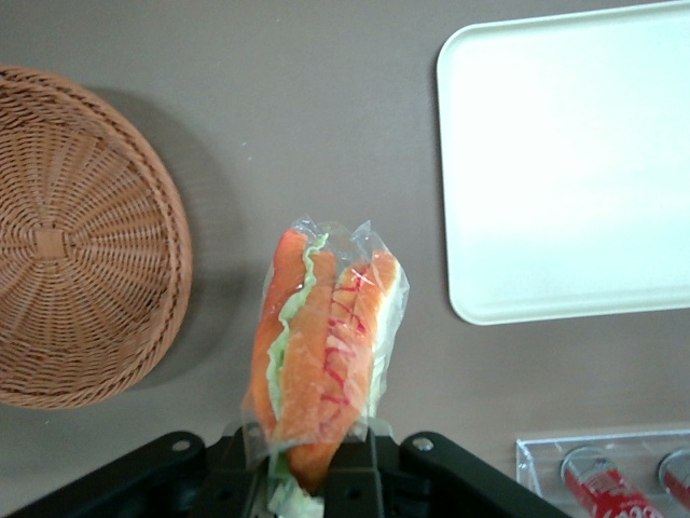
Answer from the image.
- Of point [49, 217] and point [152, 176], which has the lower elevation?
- point [49, 217]
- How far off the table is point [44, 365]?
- around 2.6 cm
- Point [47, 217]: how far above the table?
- around 2.1 cm
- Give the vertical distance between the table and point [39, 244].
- around 2.1 cm
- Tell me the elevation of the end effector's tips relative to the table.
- around 24.5 cm
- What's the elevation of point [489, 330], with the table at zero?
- around 0.0 cm
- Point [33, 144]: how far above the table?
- around 1.6 cm
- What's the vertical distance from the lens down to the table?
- around 39.5 cm
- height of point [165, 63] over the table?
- around 0.0 cm
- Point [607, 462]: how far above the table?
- around 1.8 cm
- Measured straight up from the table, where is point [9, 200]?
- around 1.9 cm
